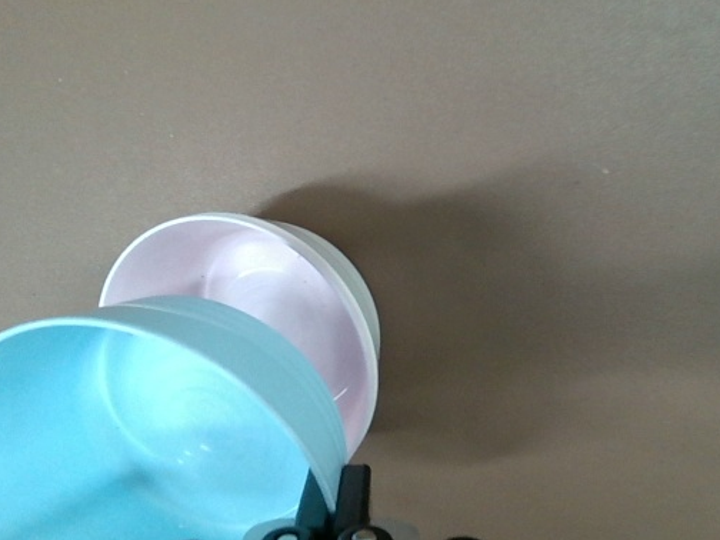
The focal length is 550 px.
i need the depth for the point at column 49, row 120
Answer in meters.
Maybe 0.276 m.
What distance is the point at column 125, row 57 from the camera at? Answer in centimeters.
The point at column 125, row 57 sits about 25.6 cm away.
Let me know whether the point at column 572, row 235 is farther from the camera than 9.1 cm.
yes
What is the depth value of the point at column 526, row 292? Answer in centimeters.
22.5 cm or so.
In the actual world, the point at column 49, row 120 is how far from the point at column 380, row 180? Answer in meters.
Estimated: 0.170 m.
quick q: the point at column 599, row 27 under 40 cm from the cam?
yes
